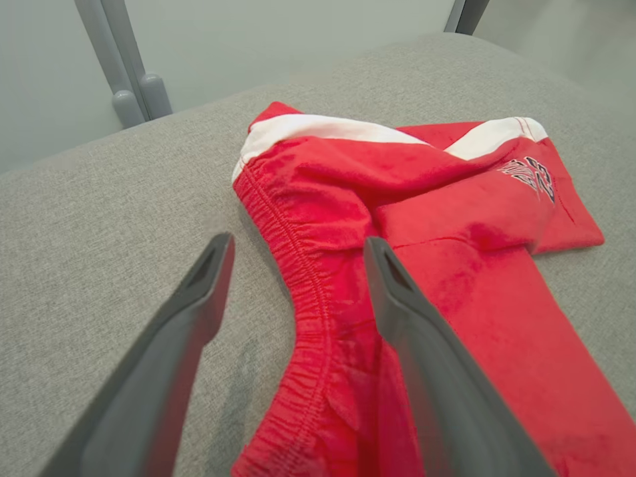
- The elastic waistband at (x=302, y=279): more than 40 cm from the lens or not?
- No.
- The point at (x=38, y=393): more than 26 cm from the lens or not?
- No.
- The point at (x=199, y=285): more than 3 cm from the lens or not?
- Yes.
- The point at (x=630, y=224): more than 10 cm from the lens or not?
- Yes.
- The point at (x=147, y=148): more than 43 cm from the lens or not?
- No.
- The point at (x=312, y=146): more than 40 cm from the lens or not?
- No.
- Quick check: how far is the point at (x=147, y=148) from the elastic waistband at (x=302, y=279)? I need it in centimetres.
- 18.0 cm.
